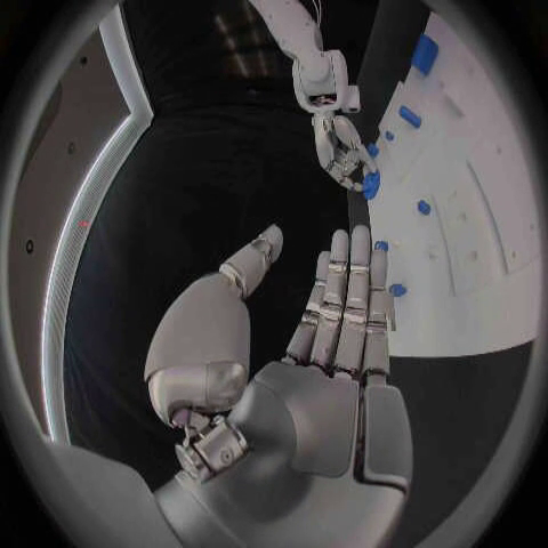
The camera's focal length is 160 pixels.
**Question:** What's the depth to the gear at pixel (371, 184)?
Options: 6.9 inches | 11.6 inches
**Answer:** 11.6 inches

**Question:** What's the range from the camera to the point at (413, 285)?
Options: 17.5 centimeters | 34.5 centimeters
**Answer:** 17.5 centimeters

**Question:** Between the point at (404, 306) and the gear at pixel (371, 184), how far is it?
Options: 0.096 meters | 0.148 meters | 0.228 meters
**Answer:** 0.228 meters

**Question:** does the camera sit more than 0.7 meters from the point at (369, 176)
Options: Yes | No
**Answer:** No

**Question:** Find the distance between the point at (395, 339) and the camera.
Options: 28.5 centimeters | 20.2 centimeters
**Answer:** 20.2 centimeters

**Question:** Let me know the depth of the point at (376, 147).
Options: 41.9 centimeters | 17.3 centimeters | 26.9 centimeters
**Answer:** 26.9 centimeters

